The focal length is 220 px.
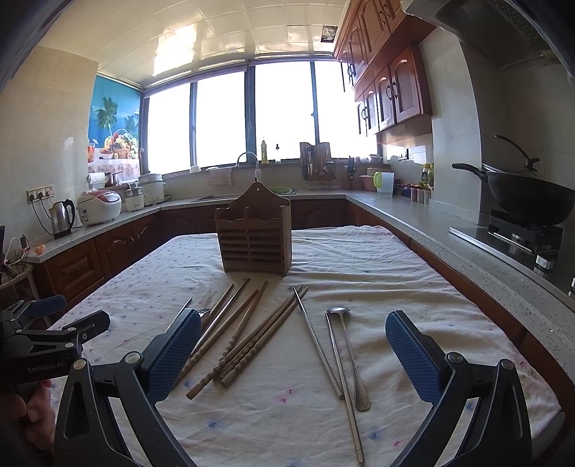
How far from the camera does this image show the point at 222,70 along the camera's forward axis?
69.85 inches

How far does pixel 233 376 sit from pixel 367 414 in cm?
14.3

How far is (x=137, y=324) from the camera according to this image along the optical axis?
0.279 m

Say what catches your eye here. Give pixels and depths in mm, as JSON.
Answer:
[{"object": "spoon", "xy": [350, 354], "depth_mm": 231}]

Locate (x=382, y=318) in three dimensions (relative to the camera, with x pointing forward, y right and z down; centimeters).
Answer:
(29.2, 13.2, 10.5)

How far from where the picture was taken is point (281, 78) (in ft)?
6.091

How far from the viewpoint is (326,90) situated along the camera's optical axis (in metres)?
1.889

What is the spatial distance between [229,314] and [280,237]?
0.177m

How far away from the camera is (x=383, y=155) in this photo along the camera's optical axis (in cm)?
202.3

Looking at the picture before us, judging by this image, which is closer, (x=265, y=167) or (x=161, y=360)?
(x=161, y=360)

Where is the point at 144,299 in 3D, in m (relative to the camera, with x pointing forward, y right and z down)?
(0.351, -0.286, 0.103)

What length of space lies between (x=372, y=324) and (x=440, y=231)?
0.415 meters

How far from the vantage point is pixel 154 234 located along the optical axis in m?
1.488

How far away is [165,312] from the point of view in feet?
1.046

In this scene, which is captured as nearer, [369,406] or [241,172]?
[369,406]

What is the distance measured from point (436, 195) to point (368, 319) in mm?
885

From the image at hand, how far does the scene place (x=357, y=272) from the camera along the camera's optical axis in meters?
0.444

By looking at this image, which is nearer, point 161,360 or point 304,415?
point 161,360
